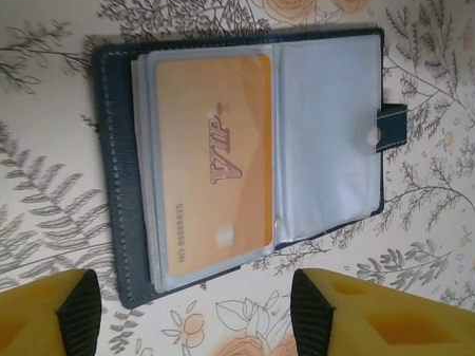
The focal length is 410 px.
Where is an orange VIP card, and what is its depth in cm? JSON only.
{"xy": [213, 101], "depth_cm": 16.2}
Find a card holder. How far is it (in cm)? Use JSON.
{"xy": [113, 59], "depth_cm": 14.4}
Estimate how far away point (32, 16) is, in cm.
13.4
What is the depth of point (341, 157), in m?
0.204
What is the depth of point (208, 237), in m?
0.171
